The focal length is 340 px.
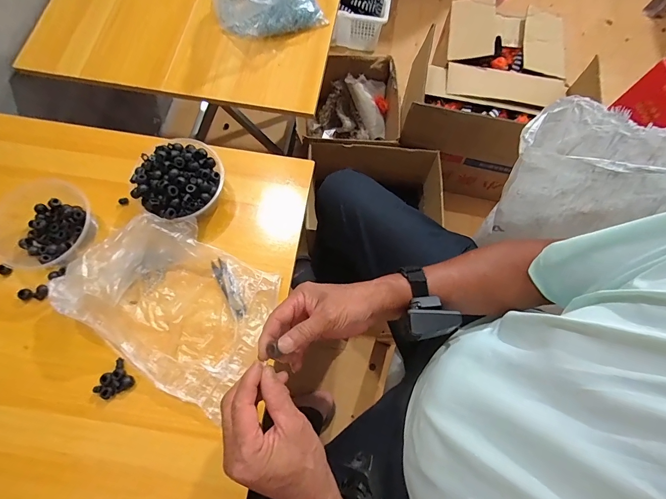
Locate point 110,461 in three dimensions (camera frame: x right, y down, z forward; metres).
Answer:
(-0.305, 0.292, 0.465)

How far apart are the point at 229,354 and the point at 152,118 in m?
0.968

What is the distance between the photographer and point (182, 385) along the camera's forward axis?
48.6 cm

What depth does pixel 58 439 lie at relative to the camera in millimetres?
472

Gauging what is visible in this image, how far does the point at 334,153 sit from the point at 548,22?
800 millimetres

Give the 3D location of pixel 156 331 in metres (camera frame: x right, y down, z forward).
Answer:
(-0.269, 0.126, 0.516)

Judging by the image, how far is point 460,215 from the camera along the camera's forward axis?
3.711 ft

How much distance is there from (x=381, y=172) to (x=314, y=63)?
402 mm

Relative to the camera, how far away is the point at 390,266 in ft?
1.993

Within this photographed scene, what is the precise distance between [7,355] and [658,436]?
0.737 metres

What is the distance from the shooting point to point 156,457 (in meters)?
0.466

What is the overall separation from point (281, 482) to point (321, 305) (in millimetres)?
162

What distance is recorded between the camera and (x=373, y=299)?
1.248 feet

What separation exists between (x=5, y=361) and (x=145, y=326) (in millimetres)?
207

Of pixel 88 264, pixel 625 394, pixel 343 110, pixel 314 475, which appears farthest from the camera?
pixel 343 110

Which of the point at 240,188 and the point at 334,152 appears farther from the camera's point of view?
the point at 334,152

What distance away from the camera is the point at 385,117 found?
1.066 metres

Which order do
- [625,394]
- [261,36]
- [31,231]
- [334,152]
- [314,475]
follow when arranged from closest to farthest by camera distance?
[625,394] < [314,475] < [31,231] < [261,36] < [334,152]

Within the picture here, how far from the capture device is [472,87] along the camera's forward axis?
104.6 centimetres

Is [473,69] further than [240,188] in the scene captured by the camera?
Yes

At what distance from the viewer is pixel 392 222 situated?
576 mm

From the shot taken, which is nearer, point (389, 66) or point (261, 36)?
point (261, 36)

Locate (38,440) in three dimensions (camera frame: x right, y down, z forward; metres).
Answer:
(-0.411, 0.266, 0.473)
